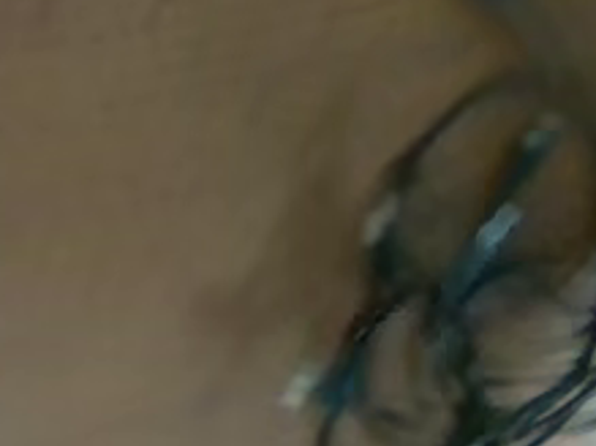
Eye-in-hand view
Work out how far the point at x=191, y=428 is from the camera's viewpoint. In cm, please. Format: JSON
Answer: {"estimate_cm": 35.2}
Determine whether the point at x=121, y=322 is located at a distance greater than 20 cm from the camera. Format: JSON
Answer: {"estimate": true}
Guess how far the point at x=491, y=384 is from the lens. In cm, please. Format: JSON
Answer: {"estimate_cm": 36.5}
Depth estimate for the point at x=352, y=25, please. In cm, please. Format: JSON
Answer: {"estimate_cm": 35.3}
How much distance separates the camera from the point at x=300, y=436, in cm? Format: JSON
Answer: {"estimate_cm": 35.7}
